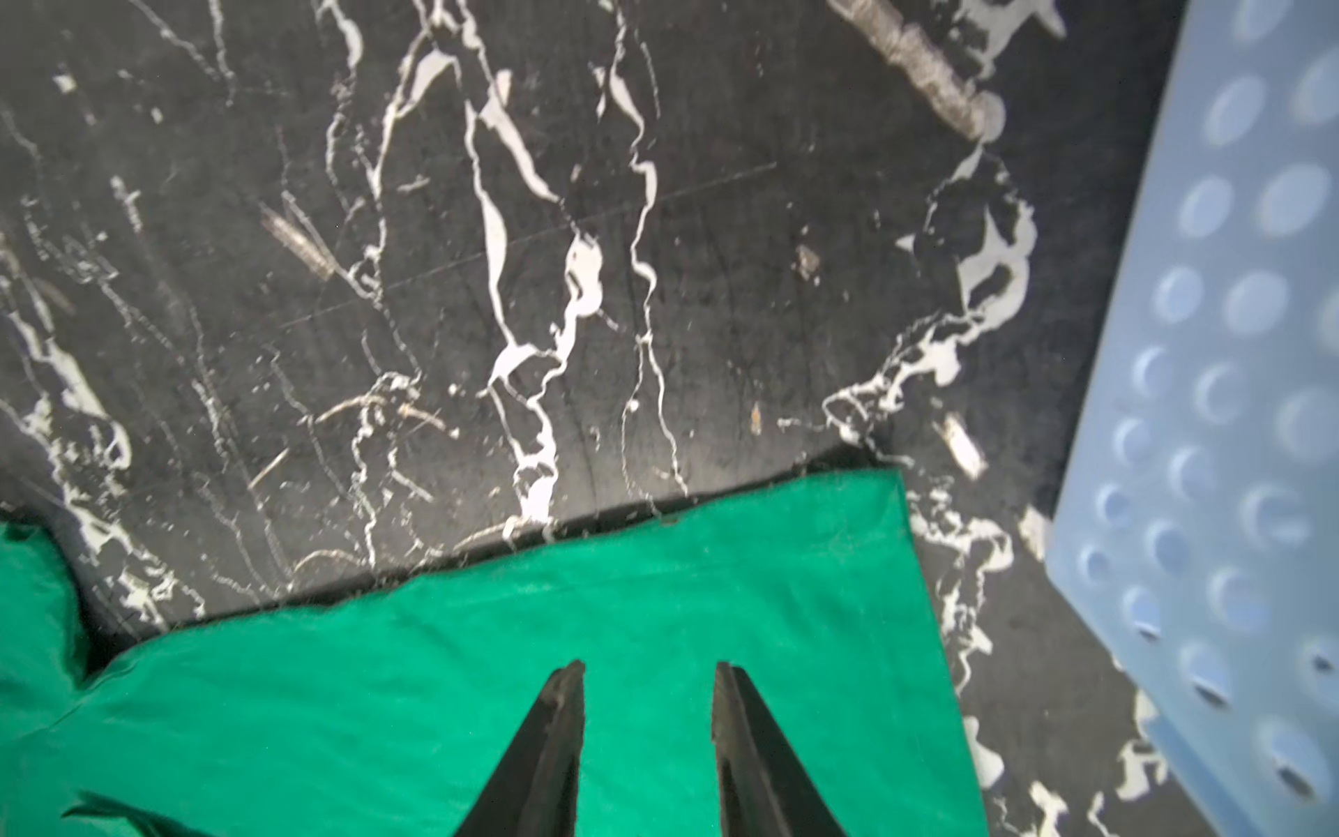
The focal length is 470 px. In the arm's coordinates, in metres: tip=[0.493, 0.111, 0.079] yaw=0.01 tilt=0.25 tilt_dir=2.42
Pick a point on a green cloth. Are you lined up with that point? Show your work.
Green cloth: at (300, 719)
Going straight down, the gripper lands at: (687, 531)
Error right in the picture ≈ -0.186 m
Error up in the picture ≈ -0.120 m
Picture right, in the arm's axes = (cos(yaw), sin(yaw)) = (cos(0.01), sin(0.01)) = (1.000, 0.010)
Picture up, in the arm's axes = (-sin(yaw), cos(yaw)) = (-0.010, 1.000)
Move = error right · picture right + error up · picture up = -0.186 · (1.000, 0.010) + (-0.120) · (-0.010, 1.000) = (-0.185, -0.122) m
Target = tip + move = (0.493, 0.111) + (-0.185, -0.122) = (0.308, -0.011) m
Distance to move = √((-0.185)² + (-0.122)²) = 0.222 m
Lined up (within 0.02 m)? 0.222 ≥ 0.02, so no
